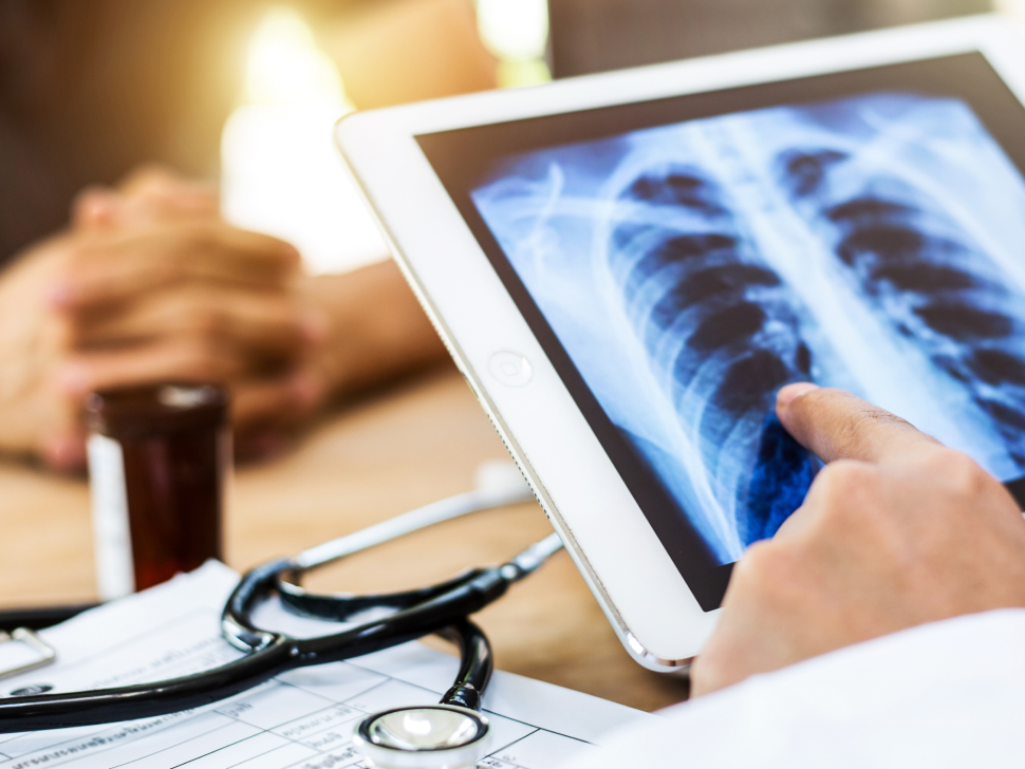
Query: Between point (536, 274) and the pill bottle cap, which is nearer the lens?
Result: point (536, 274)
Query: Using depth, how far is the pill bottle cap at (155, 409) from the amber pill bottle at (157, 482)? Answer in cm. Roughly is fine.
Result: 2
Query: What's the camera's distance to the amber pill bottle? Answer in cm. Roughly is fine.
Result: 39
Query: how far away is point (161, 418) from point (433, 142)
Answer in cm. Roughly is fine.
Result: 12
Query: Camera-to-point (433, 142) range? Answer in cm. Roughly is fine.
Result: 34
